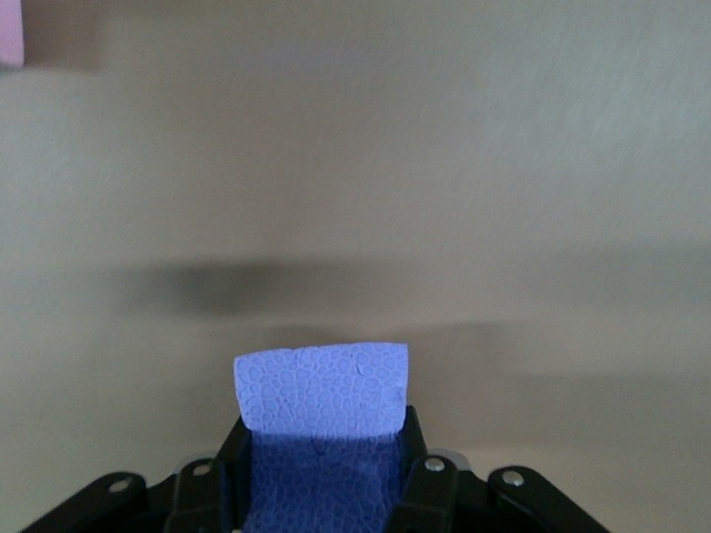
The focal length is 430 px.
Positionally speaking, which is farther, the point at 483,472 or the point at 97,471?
the point at 97,471

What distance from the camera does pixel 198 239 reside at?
0.234 m

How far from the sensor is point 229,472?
119mm

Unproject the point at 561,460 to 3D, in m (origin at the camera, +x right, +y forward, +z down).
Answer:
(0.108, 0.226, 0.102)

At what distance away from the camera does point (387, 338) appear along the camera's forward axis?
22.9 centimetres

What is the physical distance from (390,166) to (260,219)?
0.240 ft

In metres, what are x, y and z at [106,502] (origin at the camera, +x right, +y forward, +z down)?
(-0.059, 0.099, 0.055)

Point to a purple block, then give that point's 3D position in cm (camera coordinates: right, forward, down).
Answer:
(321,405), at (-1.3, 14.8, 4.8)

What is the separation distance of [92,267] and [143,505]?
18.2 centimetres

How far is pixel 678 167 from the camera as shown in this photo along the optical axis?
0.642 feet

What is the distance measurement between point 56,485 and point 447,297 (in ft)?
0.907

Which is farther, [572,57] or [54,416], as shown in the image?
[54,416]

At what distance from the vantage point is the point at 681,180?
19.6 cm

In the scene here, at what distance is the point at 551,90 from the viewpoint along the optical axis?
0.649ft

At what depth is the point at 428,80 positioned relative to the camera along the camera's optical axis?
0.205m

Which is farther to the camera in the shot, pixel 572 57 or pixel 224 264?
pixel 224 264

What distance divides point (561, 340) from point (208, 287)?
0.188m

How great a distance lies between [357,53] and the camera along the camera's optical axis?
0.207m
